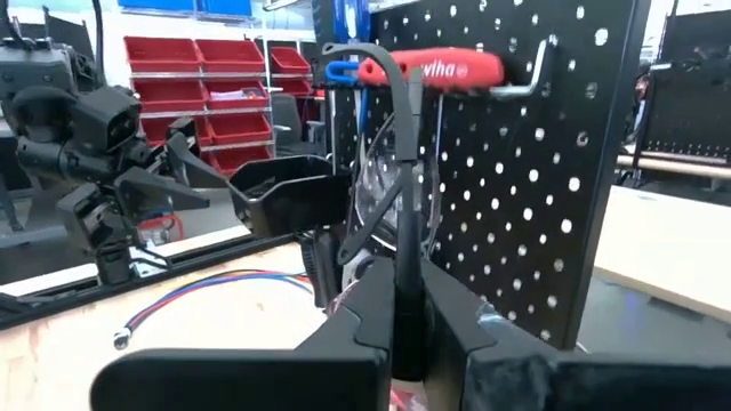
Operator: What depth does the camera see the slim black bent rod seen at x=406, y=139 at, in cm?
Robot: It's roughly 9.5 cm from the lens.
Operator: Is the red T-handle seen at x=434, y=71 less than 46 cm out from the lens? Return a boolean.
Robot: true
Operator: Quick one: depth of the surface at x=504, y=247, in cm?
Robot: The camera is 25.5 cm from the surface at x=504, y=247.
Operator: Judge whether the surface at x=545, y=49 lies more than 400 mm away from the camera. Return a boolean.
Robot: false
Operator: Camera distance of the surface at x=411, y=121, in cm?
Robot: Its depth is about 9.7 cm.
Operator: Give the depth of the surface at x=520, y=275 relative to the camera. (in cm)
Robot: I'd say 24.9 cm.
